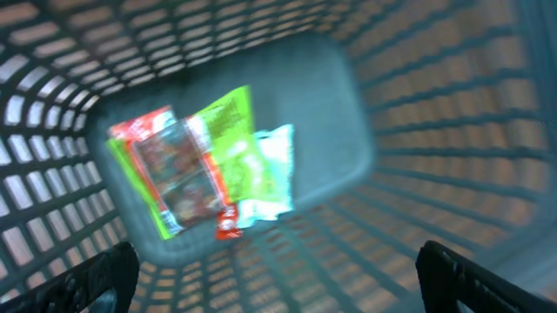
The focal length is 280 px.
Quick check: does the basket at pixel (406, 82) need to move right to match the stationary gripper's horizontal position?
Answer:
No.
Would moving right or moving left take the gripper away from the snack bag at pixel (221, 124)?
Answer:
Right.
